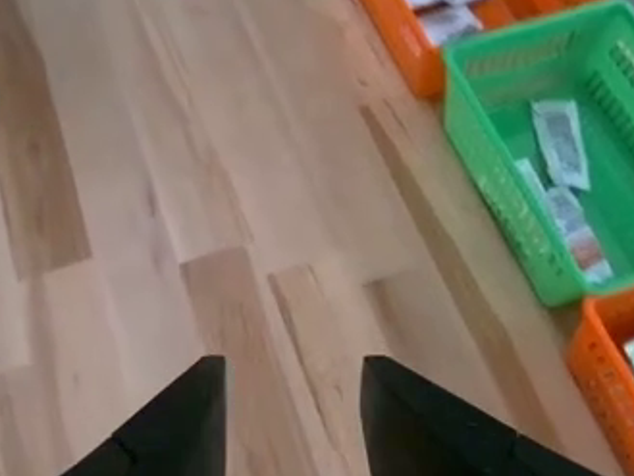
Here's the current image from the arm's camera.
For alignment with the small white packet at (554, 114), the direction of travel is right.
The camera depth at the small white packet at (554, 114) is 370 mm.
